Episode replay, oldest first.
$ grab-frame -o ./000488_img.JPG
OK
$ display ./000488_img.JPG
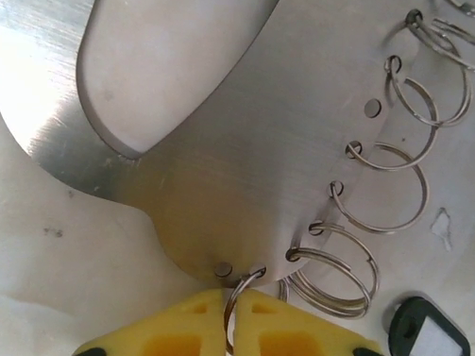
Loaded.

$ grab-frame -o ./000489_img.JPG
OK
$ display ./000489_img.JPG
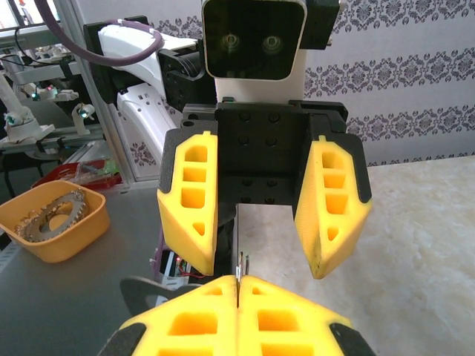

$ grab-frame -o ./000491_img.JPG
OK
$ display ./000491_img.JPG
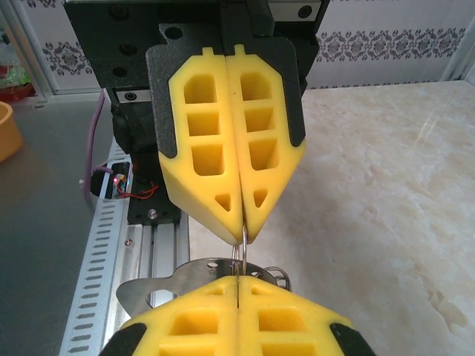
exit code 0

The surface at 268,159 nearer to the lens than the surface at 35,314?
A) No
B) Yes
B) Yes
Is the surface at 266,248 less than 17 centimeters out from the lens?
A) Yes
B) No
B) No
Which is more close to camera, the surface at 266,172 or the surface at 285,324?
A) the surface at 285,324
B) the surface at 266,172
A) the surface at 285,324
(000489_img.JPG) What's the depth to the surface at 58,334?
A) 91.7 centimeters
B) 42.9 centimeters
B) 42.9 centimeters
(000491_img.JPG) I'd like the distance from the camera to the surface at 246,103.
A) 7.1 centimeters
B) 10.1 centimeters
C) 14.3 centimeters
B) 10.1 centimeters
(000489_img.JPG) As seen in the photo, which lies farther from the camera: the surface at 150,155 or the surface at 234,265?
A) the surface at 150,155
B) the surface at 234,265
A) the surface at 150,155
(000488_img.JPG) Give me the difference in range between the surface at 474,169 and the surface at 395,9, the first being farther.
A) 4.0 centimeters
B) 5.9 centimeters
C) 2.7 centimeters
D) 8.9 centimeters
C) 2.7 centimeters
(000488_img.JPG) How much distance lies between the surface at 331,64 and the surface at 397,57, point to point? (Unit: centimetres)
1.7 centimeters
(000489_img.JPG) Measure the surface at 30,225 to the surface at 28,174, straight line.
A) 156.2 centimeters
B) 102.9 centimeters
A) 156.2 centimeters
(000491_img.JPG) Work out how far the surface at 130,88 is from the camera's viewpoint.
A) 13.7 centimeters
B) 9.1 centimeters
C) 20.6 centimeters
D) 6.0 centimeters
A) 13.7 centimeters
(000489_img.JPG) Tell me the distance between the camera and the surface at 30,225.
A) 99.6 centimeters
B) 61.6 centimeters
B) 61.6 centimeters
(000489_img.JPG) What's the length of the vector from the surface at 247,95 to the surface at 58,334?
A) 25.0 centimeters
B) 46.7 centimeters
B) 46.7 centimeters
